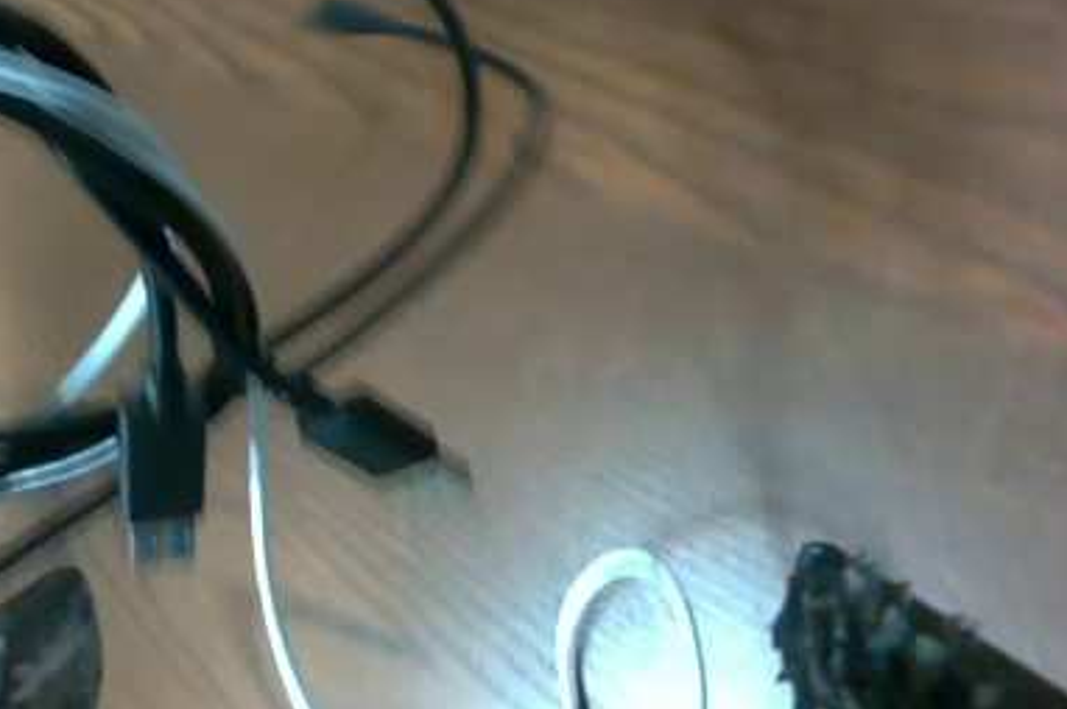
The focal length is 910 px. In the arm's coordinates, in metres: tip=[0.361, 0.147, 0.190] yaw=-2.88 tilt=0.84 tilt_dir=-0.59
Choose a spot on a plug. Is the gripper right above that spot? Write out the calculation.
Plug: at (160, 417)
Going straight down, the gripper lands at: (844, 541)
Error right in the image ≈ -0.082 m
Error up in the image ≈ 0.028 m
Image right, in the arm's axes = (cos(yaw), sin(yaw)) = (cos(-2.88), sin(-2.88)) = (-0.966, -0.259)
Image up, in the arm's axes = (-sin(yaw), cos(yaw)) = (0.259, -0.966)
Move = error right * image right + error up * image up = -0.082 * (-0.966, -0.259) + 0.028 * (0.259, -0.966) = (0.086, -0.006) m
New position = tip + move = (0.361, 0.147) + (0.086, -0.006) = (0.447, 0.141) m
Length of the move = sqrt(0.086^2 + (-0.006)^2) = 0.086 m
Lined up (within 0.02 m)? 0.086 >= 0.02, so no
